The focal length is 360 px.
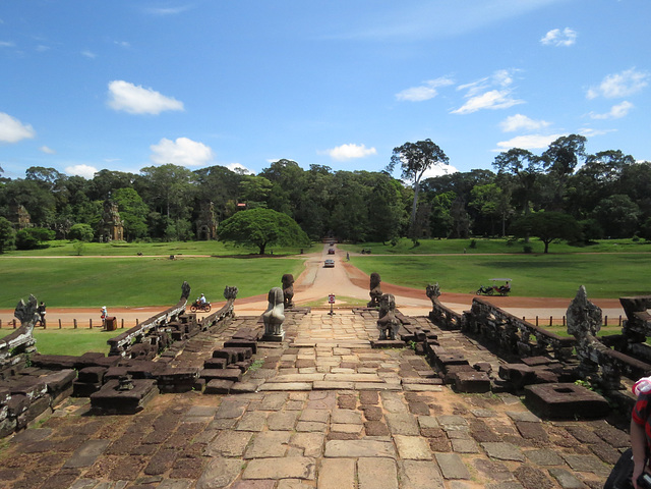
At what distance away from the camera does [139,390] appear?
6551 millimetres

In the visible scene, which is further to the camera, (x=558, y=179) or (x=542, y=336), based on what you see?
(x=558, y=179)

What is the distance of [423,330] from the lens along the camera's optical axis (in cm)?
1170

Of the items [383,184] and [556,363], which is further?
[383,184]

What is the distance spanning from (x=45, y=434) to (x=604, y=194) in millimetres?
84562

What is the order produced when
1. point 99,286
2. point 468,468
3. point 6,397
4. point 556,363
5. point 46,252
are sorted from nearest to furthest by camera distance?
point 468,468 → point 6,397 → point 556,363 → point 99,286 → point 46,252

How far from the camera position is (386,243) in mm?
68125

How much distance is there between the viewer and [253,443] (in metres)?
5.15

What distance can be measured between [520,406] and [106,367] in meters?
8.68

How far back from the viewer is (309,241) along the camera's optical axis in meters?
58.4

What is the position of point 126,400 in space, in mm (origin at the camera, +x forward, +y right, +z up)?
(6266, -3470, -2725)

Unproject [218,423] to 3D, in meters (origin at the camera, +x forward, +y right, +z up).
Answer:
(5.77, -1.72, -2.87)

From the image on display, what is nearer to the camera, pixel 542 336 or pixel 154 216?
pixel 542 336

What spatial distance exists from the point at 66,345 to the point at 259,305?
10.8 metres

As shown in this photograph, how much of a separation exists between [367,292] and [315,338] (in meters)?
15.1

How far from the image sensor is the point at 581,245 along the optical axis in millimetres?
56938

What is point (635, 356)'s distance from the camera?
8062mm

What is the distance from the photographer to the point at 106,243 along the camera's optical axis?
64.3 meters

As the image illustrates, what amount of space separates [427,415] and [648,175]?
83.0m

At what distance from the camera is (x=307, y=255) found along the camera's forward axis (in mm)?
54250

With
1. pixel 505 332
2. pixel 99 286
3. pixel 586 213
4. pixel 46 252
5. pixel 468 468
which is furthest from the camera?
pixel 586 213

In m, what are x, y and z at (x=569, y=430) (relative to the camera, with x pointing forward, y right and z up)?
(5.45, 3.70, -2.82)

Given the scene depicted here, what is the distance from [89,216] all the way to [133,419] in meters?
84.4
